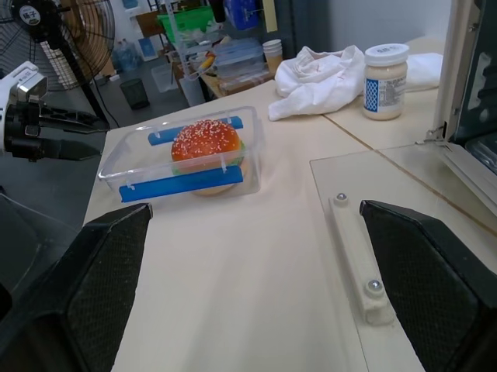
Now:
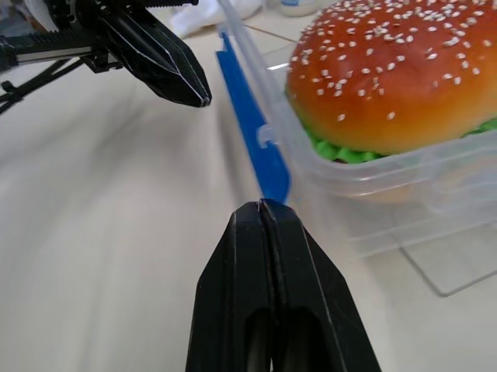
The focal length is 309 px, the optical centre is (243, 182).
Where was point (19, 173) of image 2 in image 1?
hidden
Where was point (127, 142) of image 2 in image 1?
[213, 207]
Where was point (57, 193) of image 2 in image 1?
[157, 233]
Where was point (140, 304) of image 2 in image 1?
[187, 333]
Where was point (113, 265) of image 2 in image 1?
[178, 299]
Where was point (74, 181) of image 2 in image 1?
[170, 227]
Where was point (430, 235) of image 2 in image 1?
[413, 355]
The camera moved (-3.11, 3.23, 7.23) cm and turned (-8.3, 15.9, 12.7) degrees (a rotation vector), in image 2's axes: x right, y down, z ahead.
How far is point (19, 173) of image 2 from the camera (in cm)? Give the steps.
Match in image 1: hidden, so can't triangulate
Depth ≈ 28.4 cm
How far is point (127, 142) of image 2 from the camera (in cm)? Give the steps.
Match in image 1: (213, 207)
Lens distortion: small
Without the rotation = (213, 207) rotated by (8.3, -15.9, -12.7) degrees = (124, 179)
Shift in y = 179 − 142 = 37 px
Pixels from centre = 179 − 182 = -3 px
Depth = (focal length × move down − pixels from centre × move ahead) ÷ shift = (309 × 3.23 − (-3) × 7.23) ÷ 37 = (998.07 − (-21.69)) ÷ 37 = 1019.76 ÷ 37 = 27.6 cm
